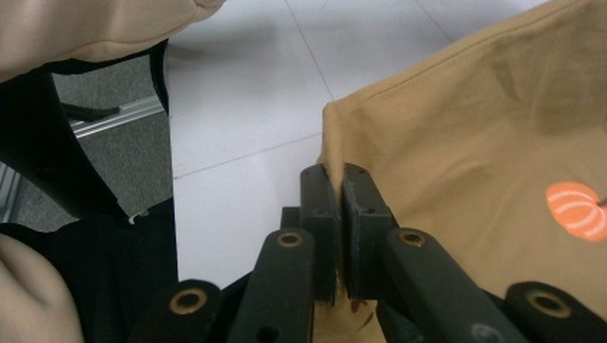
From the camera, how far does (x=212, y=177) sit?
0.18 metres

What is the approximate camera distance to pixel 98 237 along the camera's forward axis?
27.1 cm

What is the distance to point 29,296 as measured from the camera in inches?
8.34

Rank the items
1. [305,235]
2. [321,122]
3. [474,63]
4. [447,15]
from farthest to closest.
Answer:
[447,15]
[321,122]
[474,63]
[305,235]

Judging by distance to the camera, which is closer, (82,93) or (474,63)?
(474,63)

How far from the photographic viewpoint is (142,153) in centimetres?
103.4

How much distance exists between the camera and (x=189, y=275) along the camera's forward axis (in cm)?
15.4

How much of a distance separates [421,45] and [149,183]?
95.1cm

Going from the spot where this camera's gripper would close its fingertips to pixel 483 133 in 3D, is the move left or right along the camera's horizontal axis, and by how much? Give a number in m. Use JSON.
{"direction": "right", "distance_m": 0.092}

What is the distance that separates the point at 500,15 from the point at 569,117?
0.306ft

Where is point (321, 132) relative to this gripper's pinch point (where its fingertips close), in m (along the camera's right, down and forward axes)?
(0.002, -0.030, 0.076)

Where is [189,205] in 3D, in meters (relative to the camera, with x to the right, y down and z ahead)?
(-0.063, 0.019, 0.174)

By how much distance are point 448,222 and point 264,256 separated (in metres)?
0.12

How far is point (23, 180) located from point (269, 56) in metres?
1.24

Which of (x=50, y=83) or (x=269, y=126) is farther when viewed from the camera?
(x=50, y=83)

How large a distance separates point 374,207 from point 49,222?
1205 mm

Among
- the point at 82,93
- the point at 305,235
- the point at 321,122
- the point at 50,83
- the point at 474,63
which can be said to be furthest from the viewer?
the point at 82,93

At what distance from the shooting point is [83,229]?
0.29m

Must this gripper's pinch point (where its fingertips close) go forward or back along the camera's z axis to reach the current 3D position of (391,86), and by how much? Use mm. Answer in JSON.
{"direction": "forward", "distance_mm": 26}

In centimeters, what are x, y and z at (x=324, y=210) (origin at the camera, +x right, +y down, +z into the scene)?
(0.6, 1.0, 8.1)

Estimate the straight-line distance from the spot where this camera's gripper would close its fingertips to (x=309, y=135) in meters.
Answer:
0.08

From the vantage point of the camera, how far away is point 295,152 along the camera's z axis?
0.18 meters

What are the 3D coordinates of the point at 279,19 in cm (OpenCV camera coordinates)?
(-1.9, -12.3, 25.0)

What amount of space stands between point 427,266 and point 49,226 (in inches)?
47.79

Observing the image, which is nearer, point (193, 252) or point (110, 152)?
point (193, 252)

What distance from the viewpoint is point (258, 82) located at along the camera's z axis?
0.22 m

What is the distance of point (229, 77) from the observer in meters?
0.22
